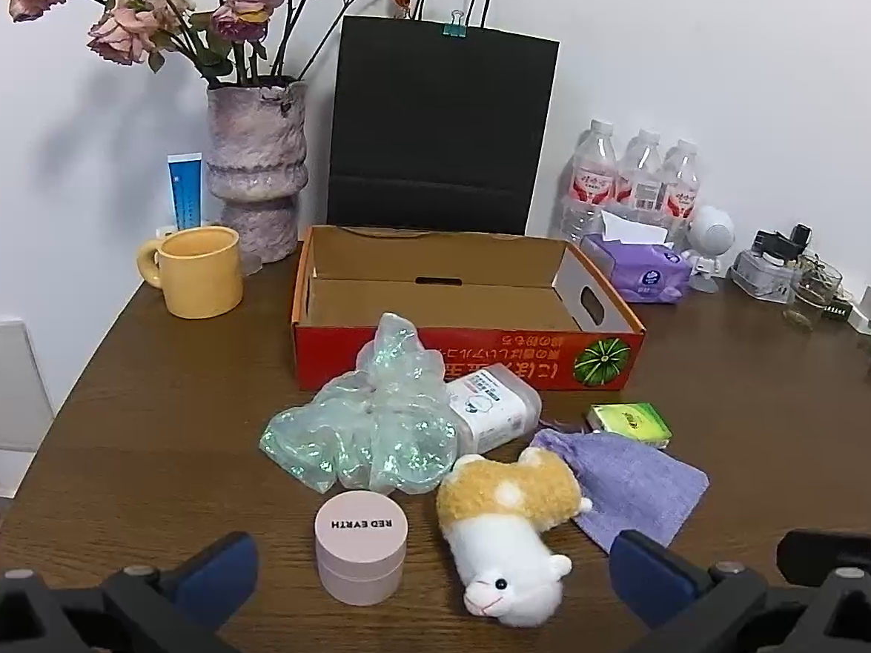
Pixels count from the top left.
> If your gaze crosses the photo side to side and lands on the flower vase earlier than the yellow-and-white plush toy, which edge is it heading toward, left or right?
right
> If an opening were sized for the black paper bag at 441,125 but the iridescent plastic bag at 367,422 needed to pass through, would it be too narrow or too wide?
too wide
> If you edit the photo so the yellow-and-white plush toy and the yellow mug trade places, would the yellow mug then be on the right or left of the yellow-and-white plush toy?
right
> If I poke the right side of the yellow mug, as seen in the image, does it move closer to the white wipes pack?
no
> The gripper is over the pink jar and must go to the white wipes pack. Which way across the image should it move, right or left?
right
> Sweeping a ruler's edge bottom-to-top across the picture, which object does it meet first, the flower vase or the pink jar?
the pink jar
